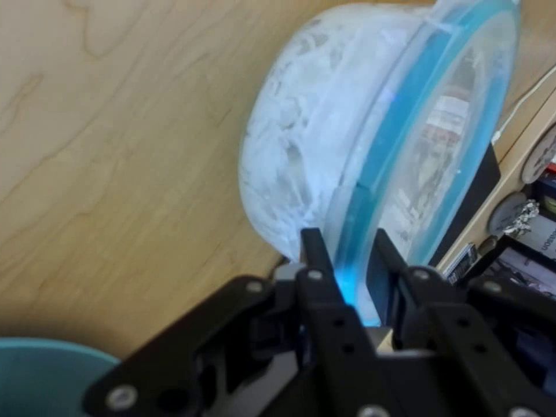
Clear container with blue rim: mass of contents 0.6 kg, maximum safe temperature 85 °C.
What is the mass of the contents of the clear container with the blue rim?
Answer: The mass of its contents is 0.6 kg.
Pixel (187, 291) further away than pixel (343, 319)? Answer yes or no.
Answer: Yes
Can you tell me which is farther away, pixel (454, 324) or the lunch box at (308, 127)?
Answer: lunch box at (308, 127)
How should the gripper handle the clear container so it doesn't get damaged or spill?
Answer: Grip it gently but firmly by the rim and keep it steady, so that it doesn't slip or pop open.
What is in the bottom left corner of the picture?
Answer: It is part of a round teal object that looks like a bowl.
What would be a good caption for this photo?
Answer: A black gripper reaches for a clear container with a blue rim over a wooden surface.
